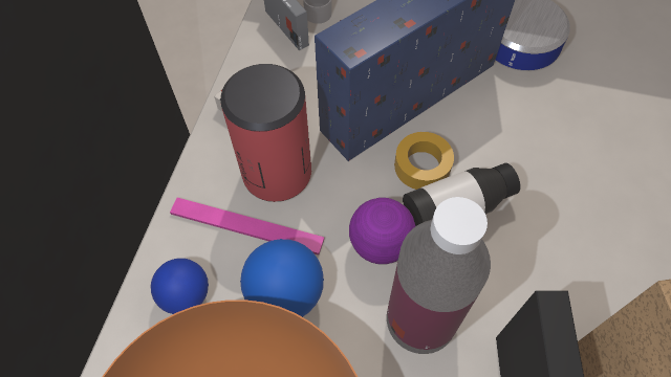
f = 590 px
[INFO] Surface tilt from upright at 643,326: 0 degrees
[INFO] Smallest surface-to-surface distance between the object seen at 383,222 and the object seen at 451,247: 2 centimetres
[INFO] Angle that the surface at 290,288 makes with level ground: 36 degrees
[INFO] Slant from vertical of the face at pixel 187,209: 89 degrees
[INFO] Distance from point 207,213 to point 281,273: 13 centimetres
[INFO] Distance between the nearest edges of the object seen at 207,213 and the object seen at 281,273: 2 centimetres
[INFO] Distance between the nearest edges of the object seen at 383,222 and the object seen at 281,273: 3 centimetres
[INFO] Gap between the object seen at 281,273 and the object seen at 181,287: 3 centimetres
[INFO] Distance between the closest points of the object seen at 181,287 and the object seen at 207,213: 5 centimetres
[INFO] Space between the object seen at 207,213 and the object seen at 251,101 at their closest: 2 centimetres
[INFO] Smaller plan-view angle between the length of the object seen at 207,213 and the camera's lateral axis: 17 degrees
